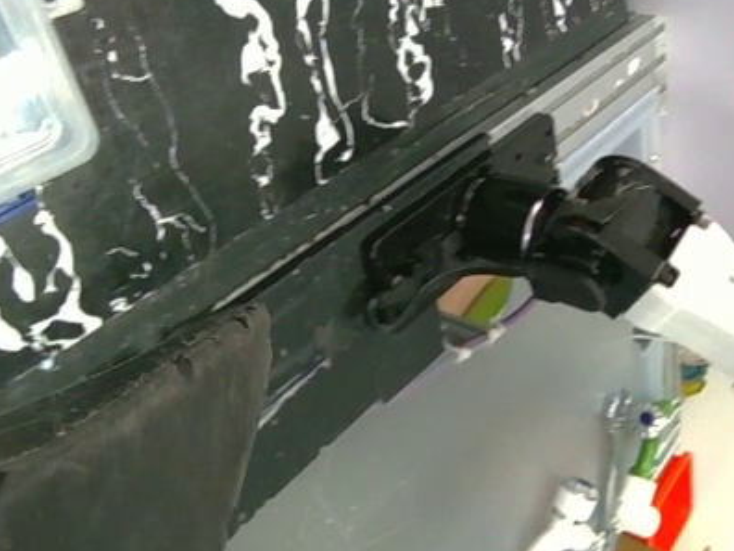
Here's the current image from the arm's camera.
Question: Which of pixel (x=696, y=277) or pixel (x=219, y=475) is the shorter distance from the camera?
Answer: pixel (x=219, y=475)

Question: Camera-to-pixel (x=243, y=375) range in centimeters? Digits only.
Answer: 14.3

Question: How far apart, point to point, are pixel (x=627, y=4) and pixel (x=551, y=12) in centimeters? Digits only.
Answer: 14.9

